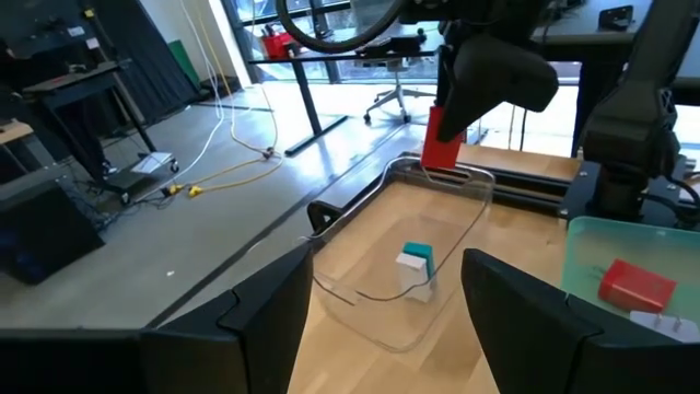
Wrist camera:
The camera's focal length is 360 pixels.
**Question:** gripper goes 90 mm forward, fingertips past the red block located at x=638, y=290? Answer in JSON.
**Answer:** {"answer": false}

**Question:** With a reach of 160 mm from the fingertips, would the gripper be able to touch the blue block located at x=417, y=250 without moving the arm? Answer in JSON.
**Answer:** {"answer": false}

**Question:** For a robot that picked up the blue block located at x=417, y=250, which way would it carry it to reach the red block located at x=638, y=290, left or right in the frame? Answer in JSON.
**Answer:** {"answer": "right"}

